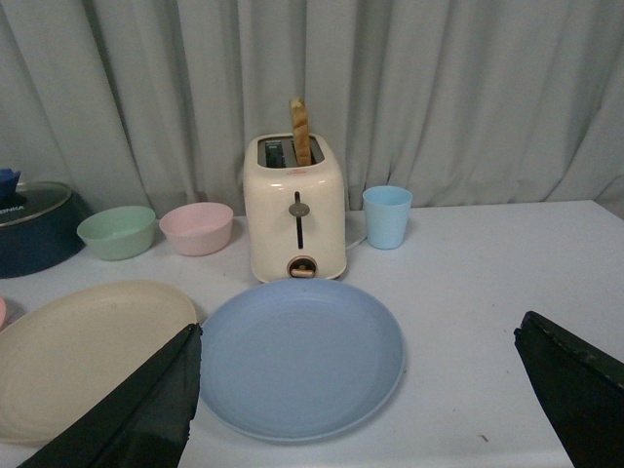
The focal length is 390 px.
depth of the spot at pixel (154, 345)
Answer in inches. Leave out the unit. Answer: 17.6
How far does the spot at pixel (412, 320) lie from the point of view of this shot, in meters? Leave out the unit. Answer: 0.483
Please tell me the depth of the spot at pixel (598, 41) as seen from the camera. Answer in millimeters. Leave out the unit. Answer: 585
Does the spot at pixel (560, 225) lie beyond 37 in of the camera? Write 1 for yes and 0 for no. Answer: 0
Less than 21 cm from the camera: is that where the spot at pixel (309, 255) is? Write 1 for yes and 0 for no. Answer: 0
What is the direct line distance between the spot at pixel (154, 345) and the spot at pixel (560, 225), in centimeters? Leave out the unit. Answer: 66.4
